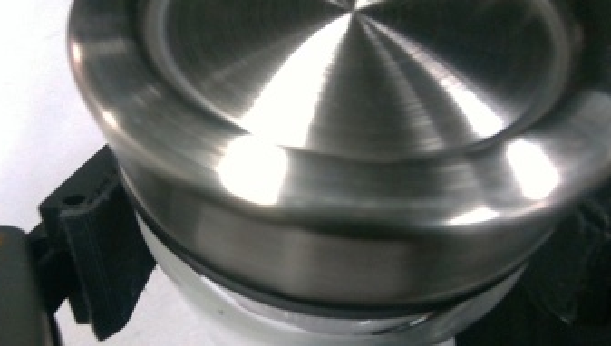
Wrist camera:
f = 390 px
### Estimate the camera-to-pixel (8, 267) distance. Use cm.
Approximately 6.2 cm.

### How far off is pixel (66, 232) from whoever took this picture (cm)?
Maybe 7.1 cm.

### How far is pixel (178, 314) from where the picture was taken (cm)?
I'd estimate 19.3 cm.

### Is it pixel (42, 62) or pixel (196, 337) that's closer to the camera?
Going with pixel (196, 337).

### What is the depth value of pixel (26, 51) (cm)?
About 28.3 cm from the camera.

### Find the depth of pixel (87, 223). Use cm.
Maybe 7.1 cm.

